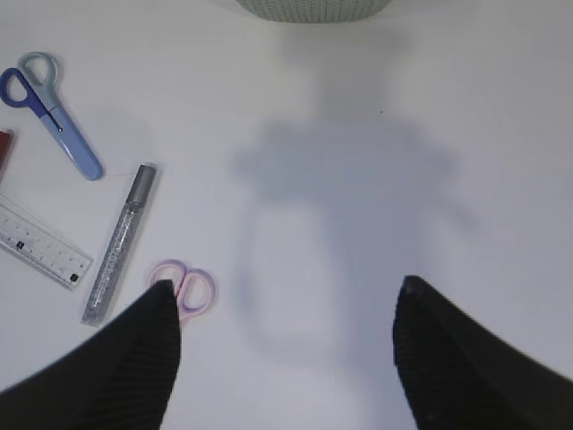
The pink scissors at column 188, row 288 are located 24.1 centimeters from the end effector's fingertips.
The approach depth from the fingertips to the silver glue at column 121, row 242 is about 20.2 centimeters.
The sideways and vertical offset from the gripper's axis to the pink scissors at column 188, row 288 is 7.2 centimeters to the left and 13.4 centimeters down.
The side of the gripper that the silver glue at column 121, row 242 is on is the left.
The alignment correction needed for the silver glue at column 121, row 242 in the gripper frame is 12.3 centimeters to the left and 10.0 centimeters down.
